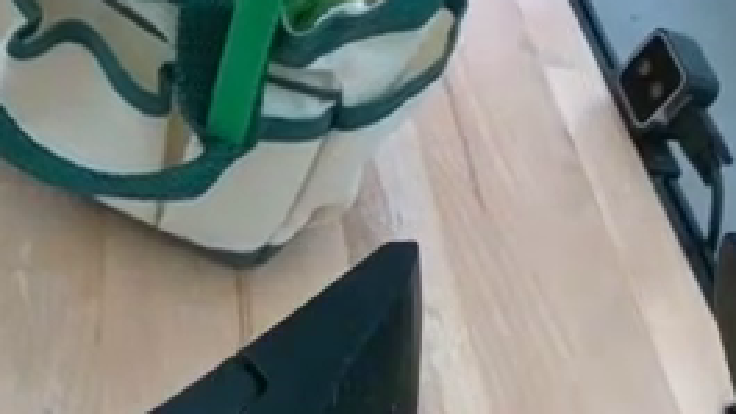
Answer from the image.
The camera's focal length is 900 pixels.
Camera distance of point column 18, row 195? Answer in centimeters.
34.3 centimeters
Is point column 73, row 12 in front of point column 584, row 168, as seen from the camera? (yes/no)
yes
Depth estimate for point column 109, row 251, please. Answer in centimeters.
34.2 centimeters
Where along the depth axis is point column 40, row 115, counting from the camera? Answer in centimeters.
27.7 centimeters
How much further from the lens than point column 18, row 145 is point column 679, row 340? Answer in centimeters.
14.4 centimeters
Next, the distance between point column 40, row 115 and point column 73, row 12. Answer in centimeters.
3.6 centimeters
